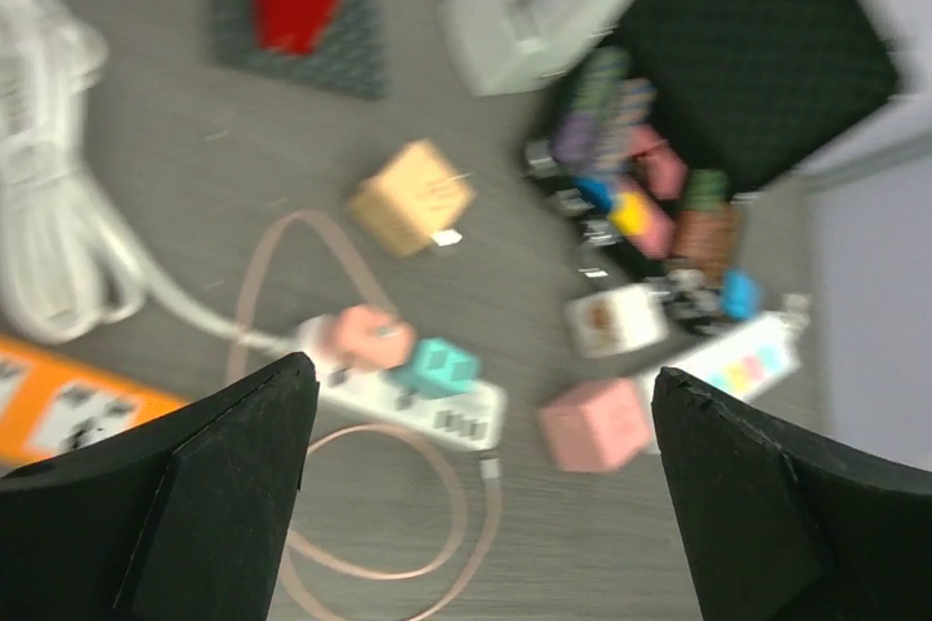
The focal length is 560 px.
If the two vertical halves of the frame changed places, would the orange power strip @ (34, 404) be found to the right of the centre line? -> yes
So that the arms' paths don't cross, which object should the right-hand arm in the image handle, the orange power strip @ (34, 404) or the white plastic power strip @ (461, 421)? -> the white plastic power strip
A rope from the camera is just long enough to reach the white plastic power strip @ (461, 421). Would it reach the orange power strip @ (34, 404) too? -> yes
